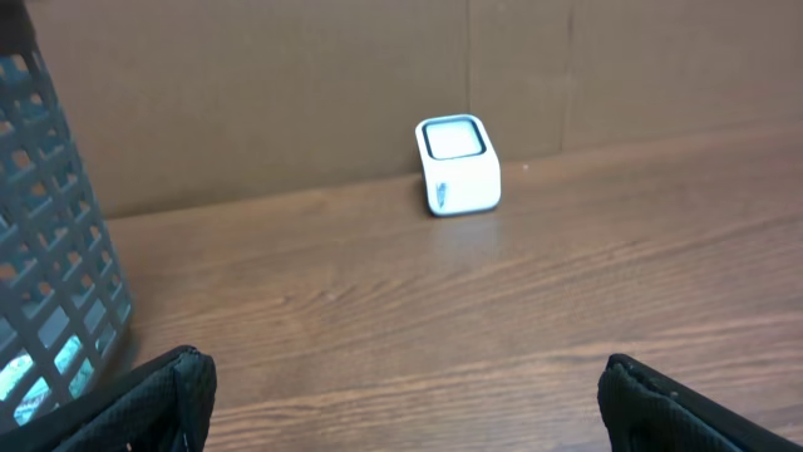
- Lateral offset direction of the grey basket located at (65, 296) relative to the TCP: left or right? Answer in a sentence.
- That's left.
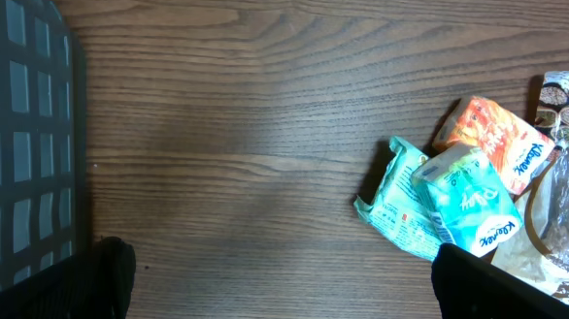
- Lateral offset direction of the orange pack relative to the TCP: left or right? Answer in a sentence.
- That's right.
